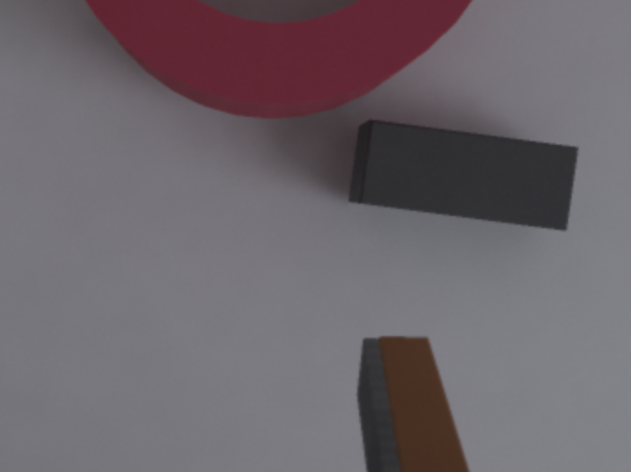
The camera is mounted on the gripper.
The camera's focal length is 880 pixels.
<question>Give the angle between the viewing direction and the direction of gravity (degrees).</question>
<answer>around 6°</answer>
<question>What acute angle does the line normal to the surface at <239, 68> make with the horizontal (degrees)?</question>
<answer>around 90°</answer>
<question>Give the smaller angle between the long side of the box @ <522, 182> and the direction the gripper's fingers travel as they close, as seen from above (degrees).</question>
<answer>around 7°</answer>
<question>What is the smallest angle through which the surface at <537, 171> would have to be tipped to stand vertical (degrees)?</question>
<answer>around 90°</answer>
